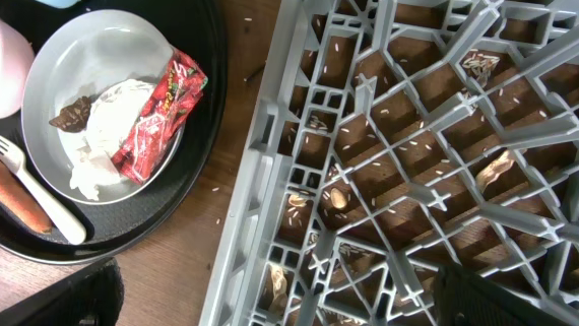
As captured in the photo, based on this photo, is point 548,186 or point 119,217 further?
point 119,217

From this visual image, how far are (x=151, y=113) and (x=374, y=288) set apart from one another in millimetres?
241

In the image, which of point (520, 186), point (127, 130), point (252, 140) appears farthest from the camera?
point (127, 130)

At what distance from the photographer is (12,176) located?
0.33 m

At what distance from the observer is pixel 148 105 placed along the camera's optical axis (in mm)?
292

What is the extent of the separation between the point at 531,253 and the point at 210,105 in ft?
0.90

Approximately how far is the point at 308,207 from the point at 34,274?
0.31m

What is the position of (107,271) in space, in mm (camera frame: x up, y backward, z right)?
(-29, -86, -49)

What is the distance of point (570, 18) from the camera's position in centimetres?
24.2

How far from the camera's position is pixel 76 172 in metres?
0.30

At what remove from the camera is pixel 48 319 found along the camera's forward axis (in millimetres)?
64

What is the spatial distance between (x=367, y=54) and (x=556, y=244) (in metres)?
0.19

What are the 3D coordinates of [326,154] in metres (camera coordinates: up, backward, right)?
(0.007, -0.280, 0.031)

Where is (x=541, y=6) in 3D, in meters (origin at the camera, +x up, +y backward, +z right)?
(0.113, -0.241, 0.181)

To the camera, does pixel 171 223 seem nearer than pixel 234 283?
No

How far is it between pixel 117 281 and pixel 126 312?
0.918ft

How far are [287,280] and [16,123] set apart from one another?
0.34 metres

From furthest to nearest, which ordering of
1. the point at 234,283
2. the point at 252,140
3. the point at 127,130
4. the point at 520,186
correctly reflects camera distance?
the point at 127,130, the point at 520,186, the point at 234,283, the point at 252,140

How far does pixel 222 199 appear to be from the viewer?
0.995 ft

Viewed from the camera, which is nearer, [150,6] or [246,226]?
[246,226]

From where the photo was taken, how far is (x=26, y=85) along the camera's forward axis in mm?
320

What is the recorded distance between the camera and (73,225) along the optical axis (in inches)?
12.72

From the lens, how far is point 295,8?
0.20m
